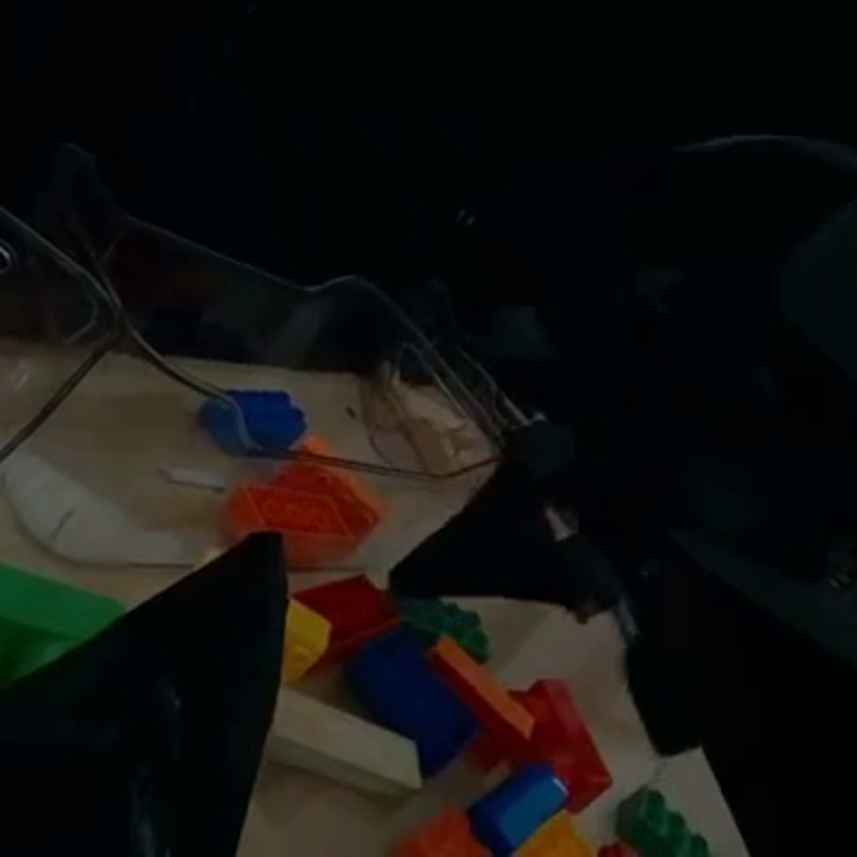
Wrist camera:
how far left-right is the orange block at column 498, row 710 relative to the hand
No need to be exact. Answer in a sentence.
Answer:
The lateral shift required before the jaws line up with the orange block at column 498, row 710 is 3 cm to the right.
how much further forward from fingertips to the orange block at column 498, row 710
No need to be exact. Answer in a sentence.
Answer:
The forward offset of the orange block at column 498, row 710 from the gripper's fingertips along the tool axis is 21 cm.
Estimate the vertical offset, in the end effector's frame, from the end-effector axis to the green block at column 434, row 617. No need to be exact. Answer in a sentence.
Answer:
The gripper's vertical error to the green block at column 434, row 617, expressed in its own frame, is 18 cm down.
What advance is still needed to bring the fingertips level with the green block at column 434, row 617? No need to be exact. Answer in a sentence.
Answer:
Projected onto the approach axis, the distance from the fingertips to the green block at column 434, row 617 comes to 27 cm.
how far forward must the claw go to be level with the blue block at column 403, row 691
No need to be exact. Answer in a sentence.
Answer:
Ignoring sideways offset, the blue block at column 403, row 691 is ahead of the fingertips along the tool axis by 20 cm.
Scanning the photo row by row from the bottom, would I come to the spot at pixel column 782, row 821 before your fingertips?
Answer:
Yes.
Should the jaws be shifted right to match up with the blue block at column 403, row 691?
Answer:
no
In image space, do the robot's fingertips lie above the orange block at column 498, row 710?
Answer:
Yes.
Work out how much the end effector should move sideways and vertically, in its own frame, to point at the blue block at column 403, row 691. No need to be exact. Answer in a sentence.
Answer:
To line the gripper up with the blue block at column 403, row 691 in its own frame, it should move 1 cm to the left and 18 cm down.
